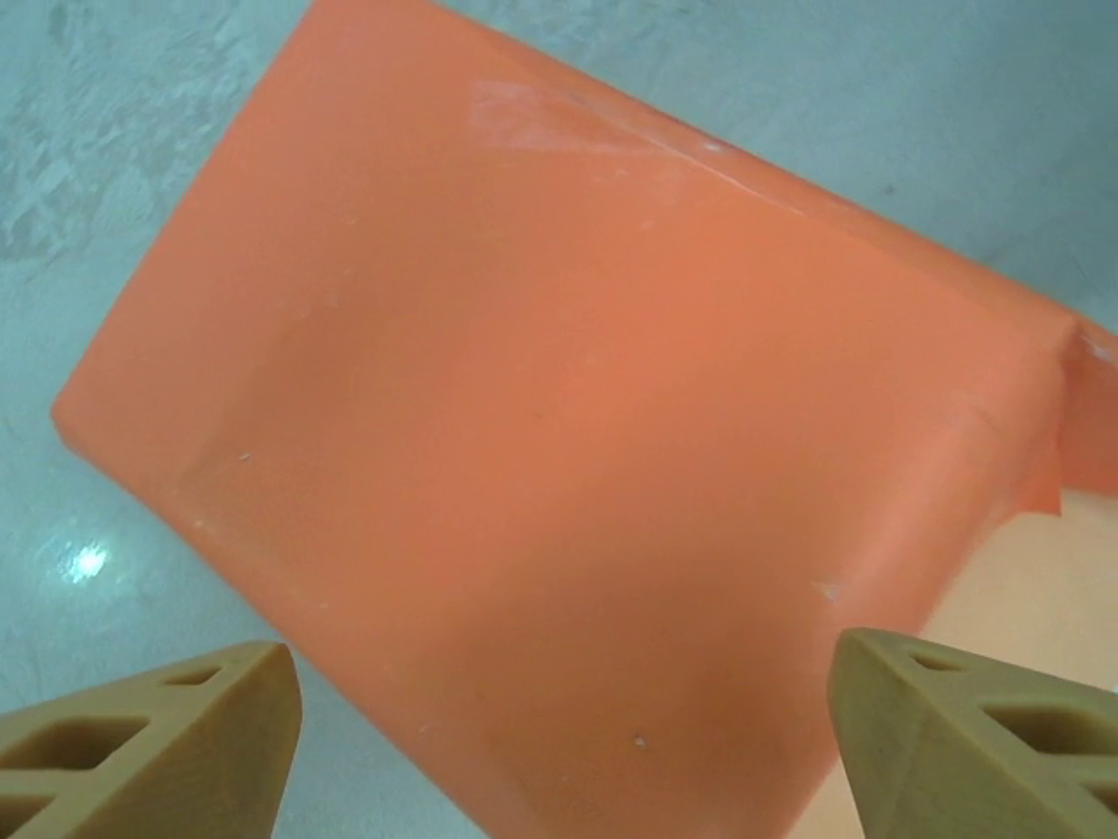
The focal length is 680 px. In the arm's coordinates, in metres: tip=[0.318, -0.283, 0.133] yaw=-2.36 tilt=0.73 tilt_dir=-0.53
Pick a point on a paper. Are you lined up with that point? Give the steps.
Paper: pixel (524, 455)
Spot straight below the gripper: (602, 641)
Gap right in the image ≈ -0.016 m
Gap up in the image ≈ 0.037 m
Image right, in the arm's axes = (cos(yaw), sin(yaw)) = (cos(-2.36), sin(-2.36)) = (-0.710, -0.704)
Image up, in the arm's axes = (-sin(yaw), cos(yaw)) = (0.704, -0.710)
Move = gap right · image right + gap up · image up = -0.016 · (-0.710, -0.704) + 0.037 · (0.704, -0.710) = (0.037, -0.015) m
Target = tip + move = (0.318, -0.283) + (0.037, -0.015) = (0.355, -0.298) m
Length of the move = √(0.037² + (-0.015)²) = 0.040 m
Lined up (within 0.02 m)? 0.040 ≥ 0.02, so no
